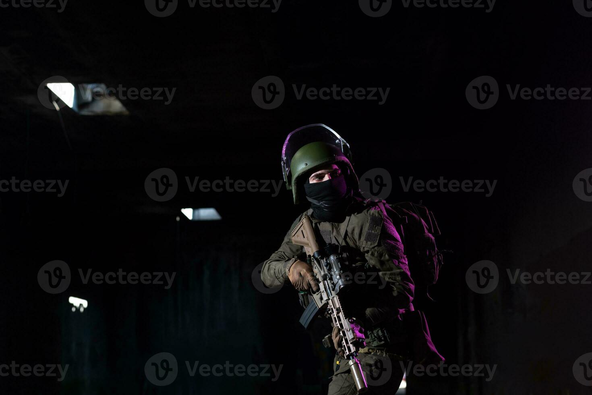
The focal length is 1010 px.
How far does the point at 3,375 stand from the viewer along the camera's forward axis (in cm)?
1098

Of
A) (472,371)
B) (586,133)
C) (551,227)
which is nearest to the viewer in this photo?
(586,133)

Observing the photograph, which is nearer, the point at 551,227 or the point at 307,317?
the point at 307,317

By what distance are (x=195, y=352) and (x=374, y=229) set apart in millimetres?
9807

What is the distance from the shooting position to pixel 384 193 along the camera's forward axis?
1217cm

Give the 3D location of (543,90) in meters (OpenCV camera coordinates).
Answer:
(1.99, -0.86, 8.08)

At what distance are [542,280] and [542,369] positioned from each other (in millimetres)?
765

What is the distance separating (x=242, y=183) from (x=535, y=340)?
4939 mm

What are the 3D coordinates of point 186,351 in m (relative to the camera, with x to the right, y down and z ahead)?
(-1.48, 2.07, 13.57)

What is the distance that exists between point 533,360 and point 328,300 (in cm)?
562

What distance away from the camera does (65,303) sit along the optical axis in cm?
1297

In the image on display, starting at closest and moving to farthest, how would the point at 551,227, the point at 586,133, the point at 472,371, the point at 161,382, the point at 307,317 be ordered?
1. the point at 307,317
2. the point at 586,133
3. the point at 551,227
4. the point at 472,371
5. the point at 161,382

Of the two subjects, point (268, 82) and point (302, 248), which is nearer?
point (302, 248)

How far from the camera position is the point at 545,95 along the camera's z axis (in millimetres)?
8086

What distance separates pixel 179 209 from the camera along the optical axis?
13.5m

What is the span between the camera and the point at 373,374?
3.97 meters

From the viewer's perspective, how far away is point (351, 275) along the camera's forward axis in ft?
12.6

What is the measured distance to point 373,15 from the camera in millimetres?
7352

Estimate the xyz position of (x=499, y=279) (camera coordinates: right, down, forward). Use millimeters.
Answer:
(2144, 861, 10609)

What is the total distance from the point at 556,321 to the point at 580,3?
282cm

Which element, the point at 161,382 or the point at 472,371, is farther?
the point at 161,382

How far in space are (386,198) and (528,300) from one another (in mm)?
3357

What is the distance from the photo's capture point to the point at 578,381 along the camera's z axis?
7.62m
